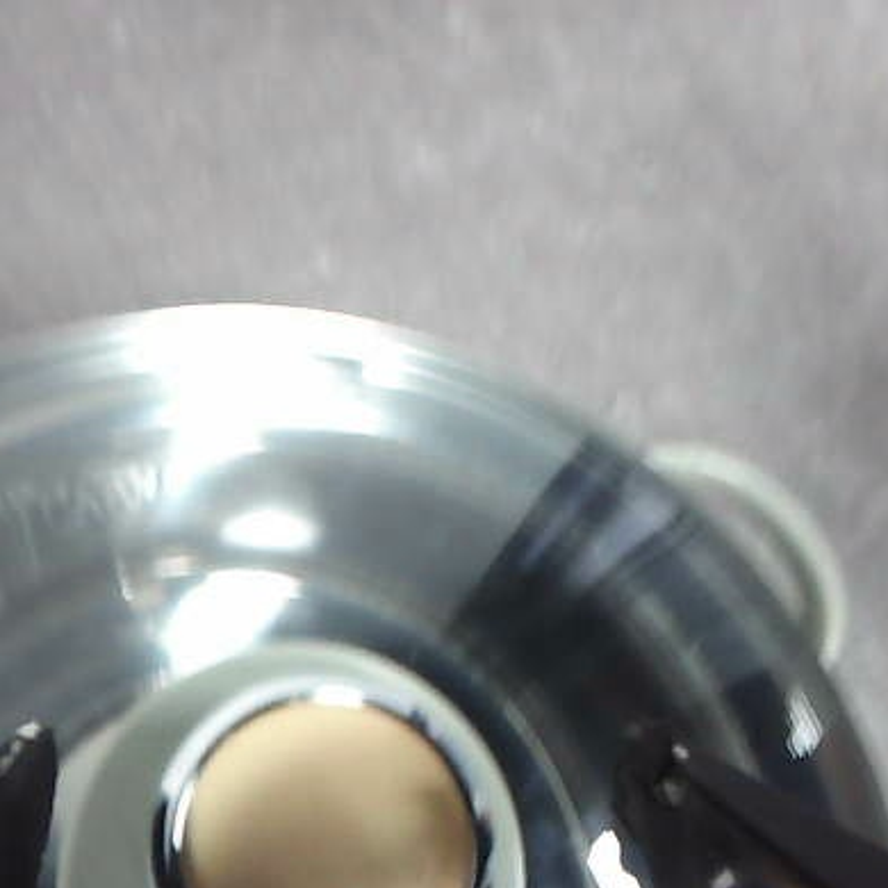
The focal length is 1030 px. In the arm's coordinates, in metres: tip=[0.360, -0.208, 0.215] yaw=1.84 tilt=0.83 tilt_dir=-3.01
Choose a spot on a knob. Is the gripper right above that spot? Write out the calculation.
Knob: pixel (322, 877)
Where the gripper would land: (334, 771)
Gap right in the image ≈ -0.002 m
Gap up in the image ≈ -0.014 m
Image right, in the arm's axes = (cos(yaw), sin(yaw)) = (cos(1.84), sin(1.84)) = (-0.266, 0.964)
Image up, in the arm's axes = (-sin(yaw), cos(yaw)) = (-0.964, -0.266)
Move = gap right * image right + gap up * image up = -0.002 * (-0.266, 0.964) + (-0.014) * (-0.964, -0.266) = (0.014, 0.002) m
Goal = tip + move = (0.360, -0.208) + (0.014, 0.002) = (0.374, -0.206) m
Distance to move = sqrt(0.014^2 + 0.002^2) = 0.014 m
Lined up (within 0.02 m)? 0.014 < 0.02, so yes
